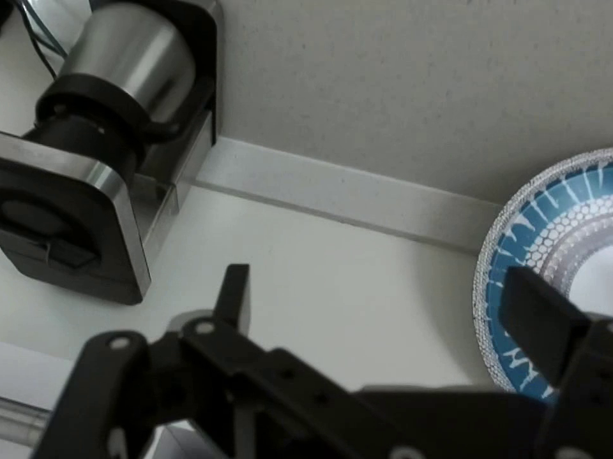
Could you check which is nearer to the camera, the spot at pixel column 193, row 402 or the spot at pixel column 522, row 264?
The spot at pixel column 193, row 402
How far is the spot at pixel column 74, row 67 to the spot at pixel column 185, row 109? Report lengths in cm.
14cm
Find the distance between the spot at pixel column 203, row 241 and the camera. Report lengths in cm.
69cm
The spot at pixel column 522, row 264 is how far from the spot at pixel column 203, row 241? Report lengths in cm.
43cm
